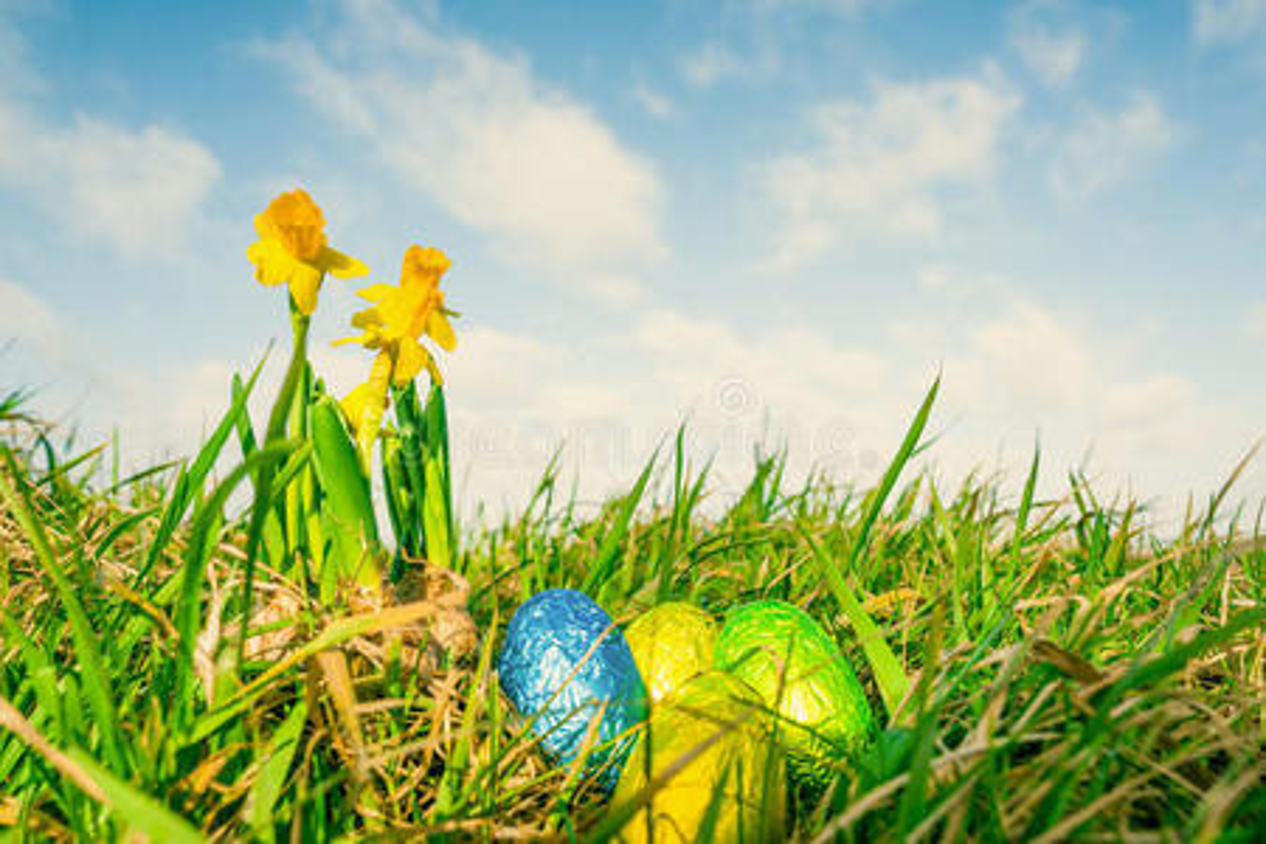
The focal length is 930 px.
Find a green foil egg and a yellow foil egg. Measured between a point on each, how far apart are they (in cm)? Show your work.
Green foil egg: at (797, 685), depth ≈ 24.2 cm
Yellow foil egg: at (670, 645), depth ≈ 27.2 cm
Offset in the image plane ≈ 3.2 cm
Depth offset = 27.2 − 24.2 = 3.0 cm
Distance = √(offset in the image plane² + depth offset²) = √(3.2² + 3.0²) = 4.4 cm
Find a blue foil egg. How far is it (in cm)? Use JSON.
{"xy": [572, 679], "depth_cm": 24.6}
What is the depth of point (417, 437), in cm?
29.2
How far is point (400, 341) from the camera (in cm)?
27.7
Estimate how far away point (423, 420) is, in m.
0.30
